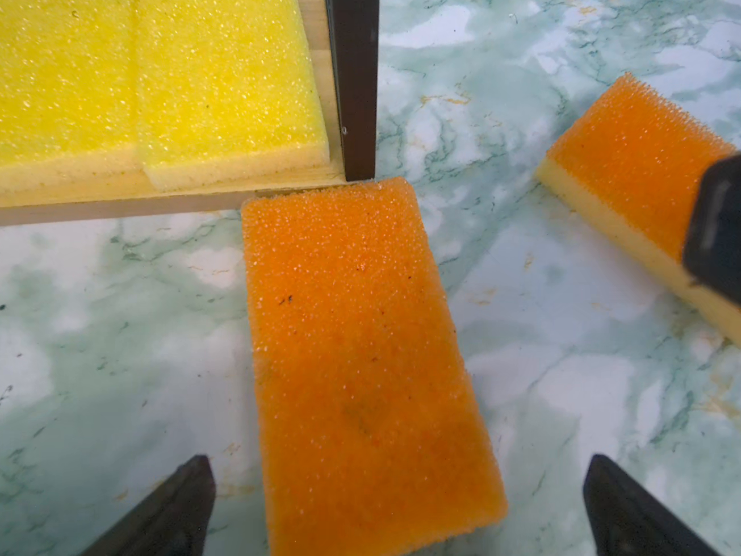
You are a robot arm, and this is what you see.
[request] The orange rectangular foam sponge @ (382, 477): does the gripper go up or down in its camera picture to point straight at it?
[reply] Down.
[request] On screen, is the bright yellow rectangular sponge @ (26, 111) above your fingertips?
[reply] Yes.
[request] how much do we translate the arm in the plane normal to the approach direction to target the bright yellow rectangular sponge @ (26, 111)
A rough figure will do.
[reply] 0.13 meters to the left, 0.07 meters up.
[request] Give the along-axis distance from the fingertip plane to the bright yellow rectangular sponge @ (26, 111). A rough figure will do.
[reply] 0.09 meters.
